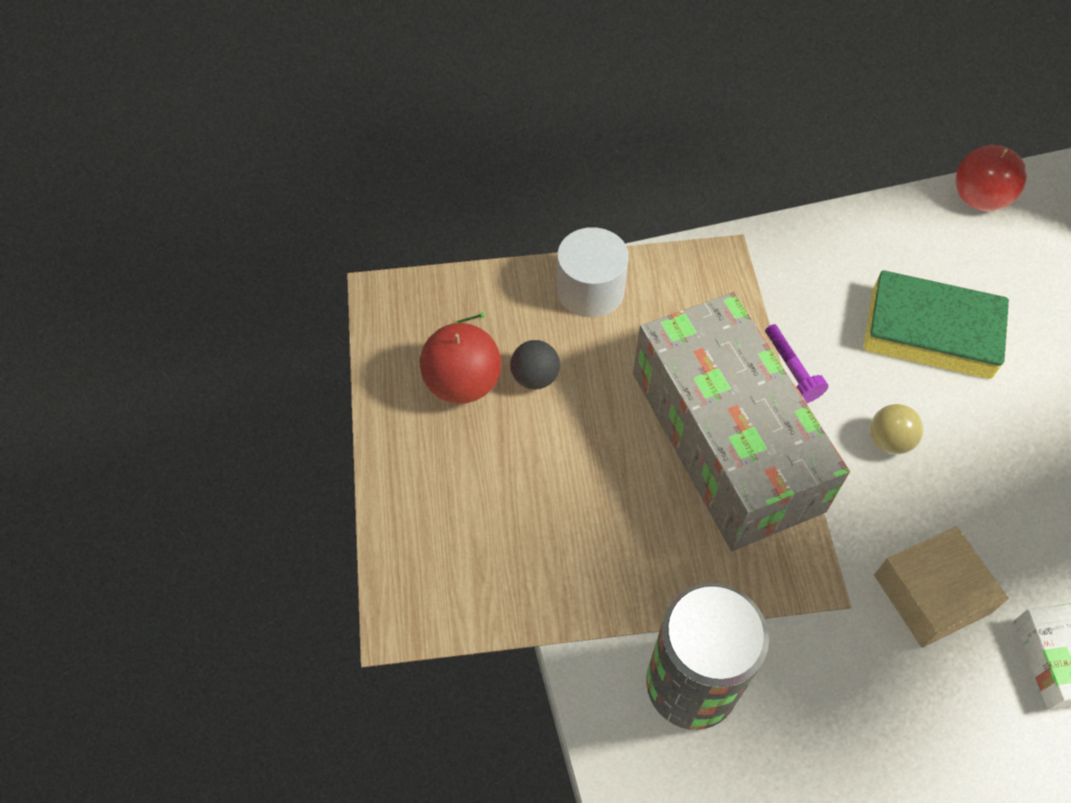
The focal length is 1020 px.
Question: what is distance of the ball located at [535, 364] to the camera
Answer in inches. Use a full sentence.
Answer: The ball located at [535, 364] is at a depth of 33 inches.

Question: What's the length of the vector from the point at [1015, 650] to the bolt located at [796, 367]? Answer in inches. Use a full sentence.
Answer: The estimated distance from the bolt located at [796, 367] to the point at [1015, 650] is 11 inches.

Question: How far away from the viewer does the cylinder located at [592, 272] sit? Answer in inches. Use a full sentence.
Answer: The cylinder located at [592, 272] sits 34 inches from the camera.

